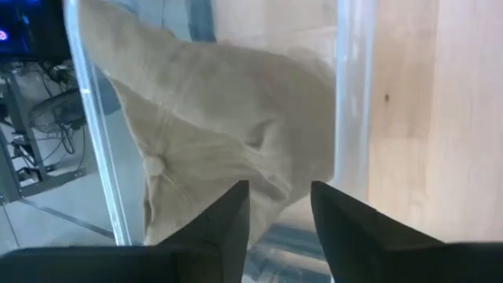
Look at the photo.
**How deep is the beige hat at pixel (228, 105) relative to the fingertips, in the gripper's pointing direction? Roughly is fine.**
10 cm

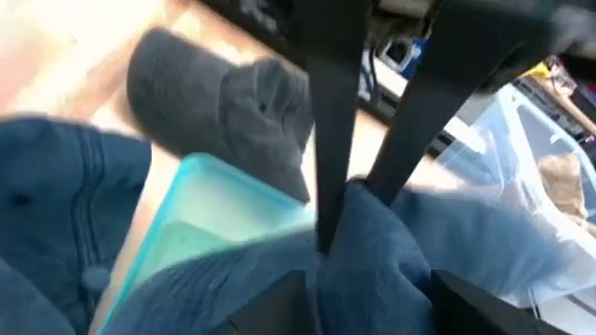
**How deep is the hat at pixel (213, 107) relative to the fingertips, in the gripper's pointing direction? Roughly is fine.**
25 cm

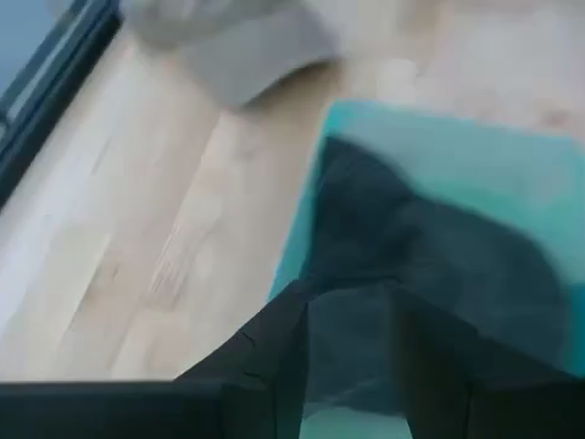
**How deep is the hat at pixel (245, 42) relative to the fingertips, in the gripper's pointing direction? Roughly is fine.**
30 cm

